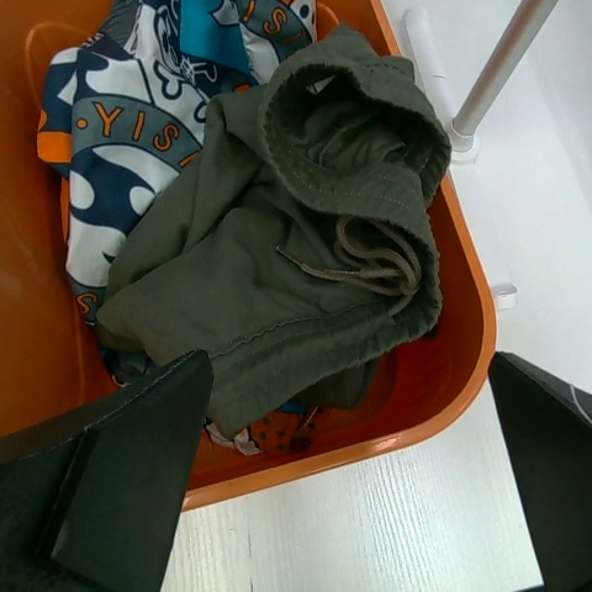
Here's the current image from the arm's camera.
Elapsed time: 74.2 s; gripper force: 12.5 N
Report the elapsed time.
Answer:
74.2 s
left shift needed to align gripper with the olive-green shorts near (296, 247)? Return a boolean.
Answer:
True
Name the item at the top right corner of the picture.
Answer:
A light-colored metal pole
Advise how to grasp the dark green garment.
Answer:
Pinch a raised fabric fold
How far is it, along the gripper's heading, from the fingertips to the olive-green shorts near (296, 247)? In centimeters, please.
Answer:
14.6
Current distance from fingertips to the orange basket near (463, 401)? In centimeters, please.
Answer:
13.2
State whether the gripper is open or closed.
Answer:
Open
